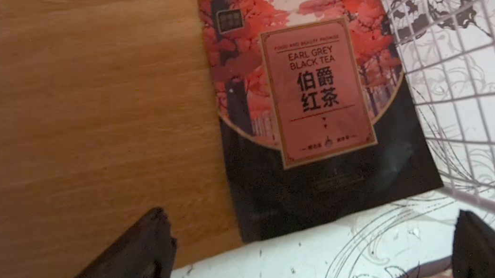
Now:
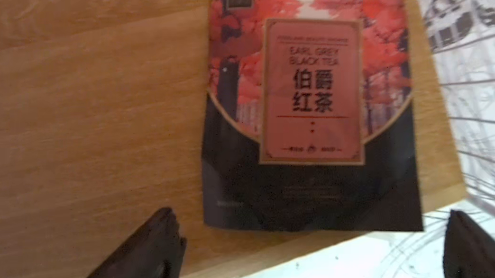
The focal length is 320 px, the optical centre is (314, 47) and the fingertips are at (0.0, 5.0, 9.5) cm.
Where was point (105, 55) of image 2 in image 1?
[74, 35]
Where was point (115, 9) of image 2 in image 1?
out of view
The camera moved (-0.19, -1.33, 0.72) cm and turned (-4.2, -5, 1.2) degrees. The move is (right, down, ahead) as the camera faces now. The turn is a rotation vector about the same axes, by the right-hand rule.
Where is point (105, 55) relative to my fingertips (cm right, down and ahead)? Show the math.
Match in image 1: (74, 35)
Lens distortion: small
Corrected for the turn = (74, 35) rotated by (4.2, 5, -1.2) degrees = (114, 17)
Disparity in y = 17 - 55 = -38 px
Pixels from centre = 17 - 47 = -30 px
Depth = (focal length · move down - pixels from centre · move ahead) / disparity = (320 · (-1.33) - (-30) · 0.72) / (-38) = (-425.6 - (-21.6)) / (-38) = -404 / (-38) = 10.6 cm
Right of the camera = (x - centre x) · depth / focal length = (105 - 314) · 10.6 / 320 = -6.9 cm
Down from the camera = (y - centre y) · depth / focal length = (55 - 47) · 10.6 / 320 = 0.3 cm
From the fingertips = (right, down, depth) - fingertips = (-6.9, 0.3, 10.6) - (0.0, 5.0, 9.5) = (-6.9, -4.7, 1.1) cm
Between the fingers? no
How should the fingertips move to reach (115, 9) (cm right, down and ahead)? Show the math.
Match in image 1: out of view, so can't triangulate
Depth by eye ≈ 11.3 cm
Right of the camera = (x - centre x) · depth / focal length = (115 - 314) · 11.3 / 320 = -7.0 cm
Down from the camera = (y - centre y) · depth / focal length = (9 - 47) · 11.3 / 320 = -1.3 cm
From the fingertips = (right, down, depth) - fingertips = (-7.0, -1.3, 11.3) - (0.0, 5.0, 9.5) = (-7.0, -6.3, 1.8) cm
Between the fingers? no
